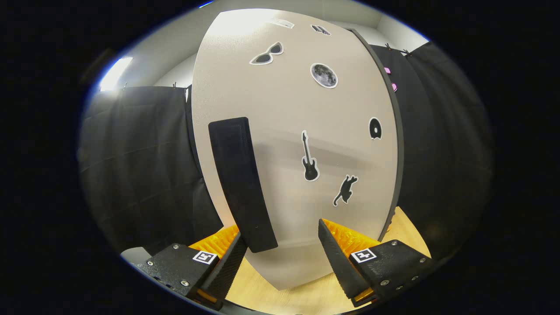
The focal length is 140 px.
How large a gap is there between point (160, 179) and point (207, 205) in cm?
44.5

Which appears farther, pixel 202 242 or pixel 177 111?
pixel 177 111

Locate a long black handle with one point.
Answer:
[240, 183]

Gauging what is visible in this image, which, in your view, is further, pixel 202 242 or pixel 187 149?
pixel 187 149

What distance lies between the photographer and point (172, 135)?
2.717 feet

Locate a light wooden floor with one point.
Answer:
(302, 293)

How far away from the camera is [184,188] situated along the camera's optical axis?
879 mm

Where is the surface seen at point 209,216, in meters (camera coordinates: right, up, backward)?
(-0.590, -0.492, -0.969)

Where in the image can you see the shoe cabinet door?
(288,131)

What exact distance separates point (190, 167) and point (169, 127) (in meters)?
0.406

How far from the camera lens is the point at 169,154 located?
804 mm

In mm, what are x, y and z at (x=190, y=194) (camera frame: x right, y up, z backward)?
(-708, -278, -912)

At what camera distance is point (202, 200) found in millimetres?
966

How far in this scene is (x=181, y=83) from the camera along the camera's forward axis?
3.010 ft

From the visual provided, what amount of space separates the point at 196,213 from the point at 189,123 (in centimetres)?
83.1

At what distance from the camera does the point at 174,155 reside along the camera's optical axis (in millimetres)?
839

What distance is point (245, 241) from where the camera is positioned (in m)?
0.112

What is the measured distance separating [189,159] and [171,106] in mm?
539

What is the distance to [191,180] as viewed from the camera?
0.936 metres
